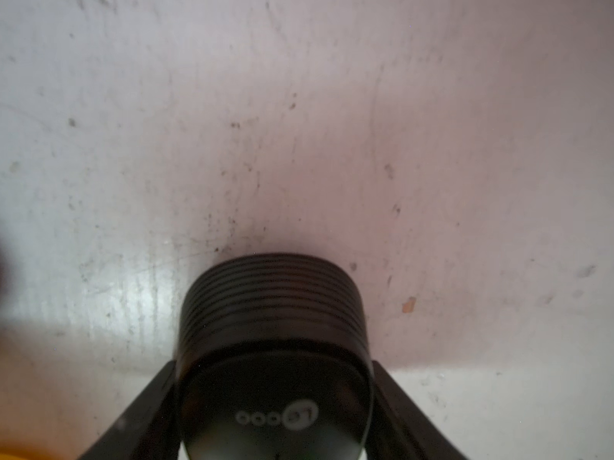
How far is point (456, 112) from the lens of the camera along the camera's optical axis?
0.266 ft

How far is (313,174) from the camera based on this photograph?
79 millimetres

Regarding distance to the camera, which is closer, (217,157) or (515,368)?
(217,157)

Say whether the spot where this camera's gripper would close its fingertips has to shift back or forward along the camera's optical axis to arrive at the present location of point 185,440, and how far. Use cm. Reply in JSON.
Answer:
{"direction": "back", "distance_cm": 2.4}

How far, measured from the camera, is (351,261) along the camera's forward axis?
9.0 cm

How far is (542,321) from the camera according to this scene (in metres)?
0.11

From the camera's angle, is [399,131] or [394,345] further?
[394,345]

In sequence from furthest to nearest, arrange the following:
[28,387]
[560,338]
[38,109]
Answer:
1. [560,338]
2. [28,387]
3. [38,109]

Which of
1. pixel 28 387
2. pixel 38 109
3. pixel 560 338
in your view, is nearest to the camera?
pixel 38 109

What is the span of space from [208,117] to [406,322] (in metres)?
0.10

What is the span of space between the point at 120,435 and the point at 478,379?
13.0 cm

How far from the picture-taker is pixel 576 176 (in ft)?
0.31

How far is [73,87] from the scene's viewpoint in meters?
0.06

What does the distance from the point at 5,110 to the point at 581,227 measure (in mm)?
181

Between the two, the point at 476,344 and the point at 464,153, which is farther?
the point at 476,344

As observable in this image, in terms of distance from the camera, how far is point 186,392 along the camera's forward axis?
0.220 feet

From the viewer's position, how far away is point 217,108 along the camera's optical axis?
0.07m

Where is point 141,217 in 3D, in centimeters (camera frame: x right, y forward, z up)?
(-5.2, 7.5, 0.4)

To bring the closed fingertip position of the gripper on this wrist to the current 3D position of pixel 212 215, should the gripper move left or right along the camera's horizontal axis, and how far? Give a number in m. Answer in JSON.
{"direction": "left", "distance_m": 0.020}

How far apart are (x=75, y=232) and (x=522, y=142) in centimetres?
14.1

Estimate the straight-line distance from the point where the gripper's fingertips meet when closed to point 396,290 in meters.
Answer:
0.05

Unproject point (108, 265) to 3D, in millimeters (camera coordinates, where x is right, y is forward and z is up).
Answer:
(-65, 77, -11)

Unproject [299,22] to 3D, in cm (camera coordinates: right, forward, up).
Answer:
(-0.2, 6.7, 5.0)

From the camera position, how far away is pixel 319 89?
73mm

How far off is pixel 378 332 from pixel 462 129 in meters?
0.07

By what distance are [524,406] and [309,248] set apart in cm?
12.0

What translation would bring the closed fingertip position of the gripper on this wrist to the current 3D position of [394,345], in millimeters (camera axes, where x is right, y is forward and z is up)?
(43, 9, 9)
